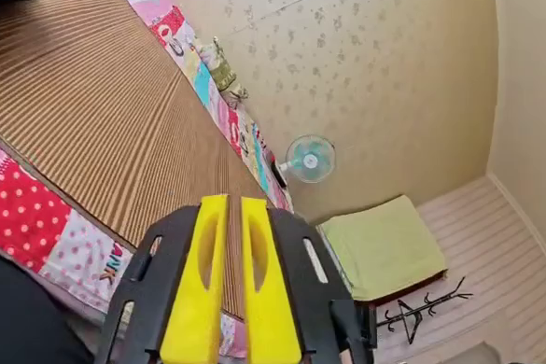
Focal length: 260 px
Input: What does the fan @ (310, 159) measure across?
Output: 0.39 m
Input: The fan @ (310, 159) is how far from the camera?
Output: 2.03 m
